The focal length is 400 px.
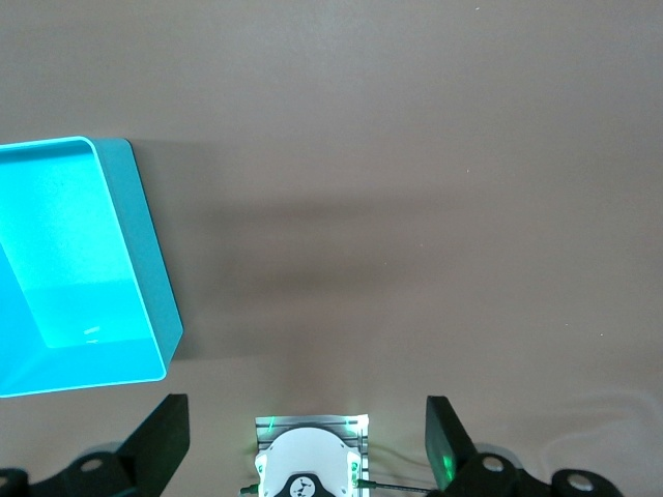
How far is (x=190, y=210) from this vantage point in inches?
22.07

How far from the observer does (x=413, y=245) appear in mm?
587

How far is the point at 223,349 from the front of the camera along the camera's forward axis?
2.114 ft

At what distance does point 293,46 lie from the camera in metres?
0.49

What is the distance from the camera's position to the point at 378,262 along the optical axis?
1.950ft

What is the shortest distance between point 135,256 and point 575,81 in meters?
0.60

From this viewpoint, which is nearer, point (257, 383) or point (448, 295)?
point (448, 295)

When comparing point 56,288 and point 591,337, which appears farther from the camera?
point 591,337

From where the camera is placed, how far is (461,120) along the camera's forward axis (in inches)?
20.64

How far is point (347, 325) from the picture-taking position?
0.63 meters

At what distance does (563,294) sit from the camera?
620mm

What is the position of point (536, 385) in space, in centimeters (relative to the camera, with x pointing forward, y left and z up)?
(68.3, -34.5, -22.8)

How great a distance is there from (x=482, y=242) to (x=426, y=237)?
0.274 feet

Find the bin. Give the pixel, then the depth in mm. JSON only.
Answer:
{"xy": [155, 300], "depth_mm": 534}

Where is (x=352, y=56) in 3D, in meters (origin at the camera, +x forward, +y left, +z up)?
(0.494, -0.022, 0.243)

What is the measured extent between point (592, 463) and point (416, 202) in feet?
2.05

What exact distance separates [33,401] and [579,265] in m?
0.91

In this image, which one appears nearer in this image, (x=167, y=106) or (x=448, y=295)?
(x=167, y=106)
